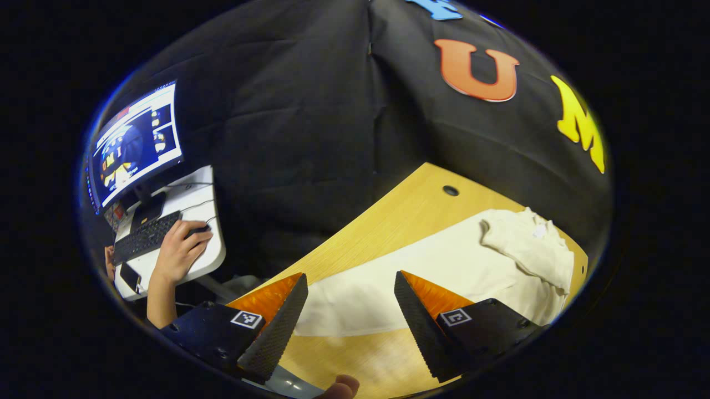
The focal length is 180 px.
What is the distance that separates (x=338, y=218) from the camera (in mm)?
896

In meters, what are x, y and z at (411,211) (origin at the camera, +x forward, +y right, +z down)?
(0.391, 0.130, 0.024)

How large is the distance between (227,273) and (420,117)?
134.8cm

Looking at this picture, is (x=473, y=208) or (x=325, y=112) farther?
(x=325, y=112)

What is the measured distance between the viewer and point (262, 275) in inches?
36.41

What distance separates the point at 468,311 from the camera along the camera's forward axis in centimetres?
6.2

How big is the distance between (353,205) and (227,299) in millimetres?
881

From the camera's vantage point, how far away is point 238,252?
0.833 m

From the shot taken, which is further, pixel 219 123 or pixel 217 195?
pixel 217 195

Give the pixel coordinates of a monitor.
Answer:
(136, 141)

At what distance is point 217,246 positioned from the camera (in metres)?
0.254

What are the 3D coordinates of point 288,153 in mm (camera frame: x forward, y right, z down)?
(654, -264, -224)

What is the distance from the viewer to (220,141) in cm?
52.4

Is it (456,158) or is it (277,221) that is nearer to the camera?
(456,158)

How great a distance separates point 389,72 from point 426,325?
2.586 feet

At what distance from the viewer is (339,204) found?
0.853 m

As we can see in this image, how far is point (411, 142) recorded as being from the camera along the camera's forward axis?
0.660 metres

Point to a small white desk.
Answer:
(214, 255)

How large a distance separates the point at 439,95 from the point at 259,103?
0.656 m
